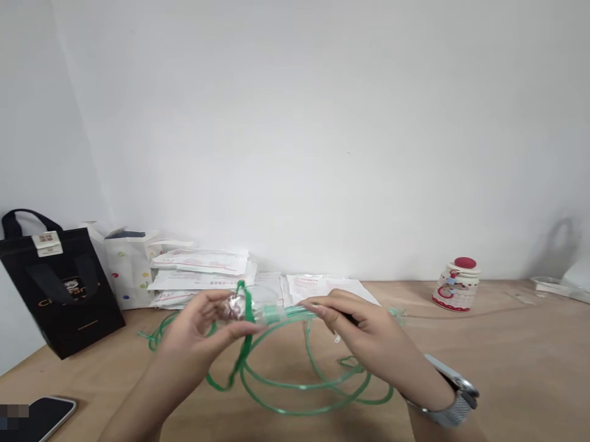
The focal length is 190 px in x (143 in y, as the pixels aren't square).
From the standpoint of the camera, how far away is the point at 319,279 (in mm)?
653

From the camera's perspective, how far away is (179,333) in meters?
0.154

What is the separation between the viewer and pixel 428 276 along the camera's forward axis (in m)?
0.731

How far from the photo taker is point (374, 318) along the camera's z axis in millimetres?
182

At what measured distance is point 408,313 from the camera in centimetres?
55.2

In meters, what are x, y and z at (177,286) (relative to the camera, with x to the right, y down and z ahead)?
(-0.286, 0.211, 0.434)

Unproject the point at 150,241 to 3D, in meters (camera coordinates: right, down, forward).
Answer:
(-0.367, 0.068, 0.443)

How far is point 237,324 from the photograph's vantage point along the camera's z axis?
165mm

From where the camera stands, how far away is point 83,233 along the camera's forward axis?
1.050ft

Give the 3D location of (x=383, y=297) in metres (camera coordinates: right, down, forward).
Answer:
(0.257, 0.300, 0.617)

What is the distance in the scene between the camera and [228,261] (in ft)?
1.667

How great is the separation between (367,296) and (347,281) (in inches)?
3.17

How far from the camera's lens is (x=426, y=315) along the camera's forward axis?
55.0cm
